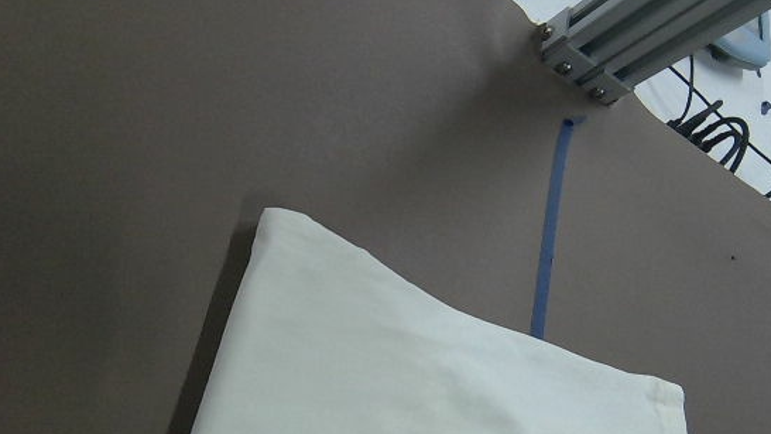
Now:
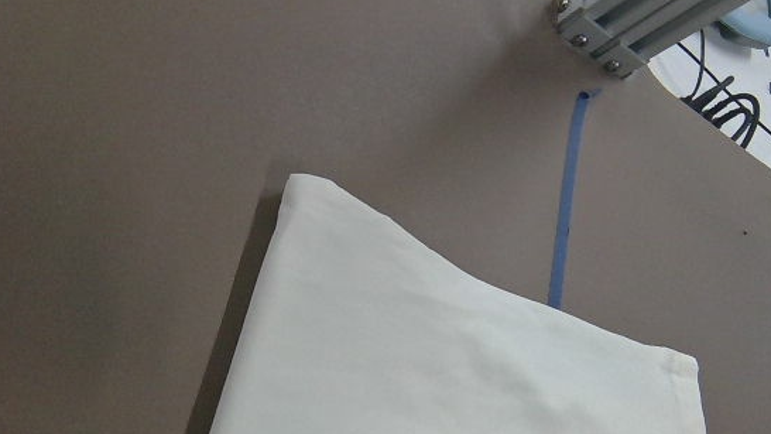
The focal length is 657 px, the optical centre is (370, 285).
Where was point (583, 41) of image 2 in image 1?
[567, 69]
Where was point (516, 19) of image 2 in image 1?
[499, 46]
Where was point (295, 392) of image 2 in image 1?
[267, 429]
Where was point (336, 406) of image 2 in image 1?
out of view
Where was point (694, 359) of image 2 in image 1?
[679, 388]
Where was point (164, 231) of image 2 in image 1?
[134, 267]
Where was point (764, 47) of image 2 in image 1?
[756, 68]
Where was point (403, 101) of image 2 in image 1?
[382, 131]
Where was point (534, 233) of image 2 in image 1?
[516, 263]
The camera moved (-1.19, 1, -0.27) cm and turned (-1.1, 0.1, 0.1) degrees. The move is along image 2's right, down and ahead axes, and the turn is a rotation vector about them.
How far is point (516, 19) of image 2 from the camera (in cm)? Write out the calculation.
In image 1: (499, 46)
Lens distortion: small
Without the rotation = (499, 46) rotated by (1.1, -0.1, -0.1) degrees = (498, 31)
Shift in x = 498 - 516 = -18 px
Pixels from centre = 498 - 370 = 128 px
Depth = (focal length * move right - pixels from centre * move ahead) / shift = (657 * (-1.19) - 128 * (-0.27)) / (-18) = (-781.83 - (-34.56)) / (-18) = -747.27 / (-18) = 41.5 cm
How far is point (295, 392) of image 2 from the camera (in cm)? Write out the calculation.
In image 1: (267, 429)
Lens distortion: small
Without the rotation = (267, 429) rotated by (1.1, -0.1, -0.1) degrees = (266, 416)
Shift in x = 266 - 295 = -29 px
Pixels from centre = 266 - 370 = -104 px
Depth = (focal length * move right - pixels from centre * move ahead) / shift = (657 * (-1.19) - (-104) * (-0.27)) / (-29) = (-781.83 - 28.08) / (-29) = -809.91 / (-29) = 27.9 cm
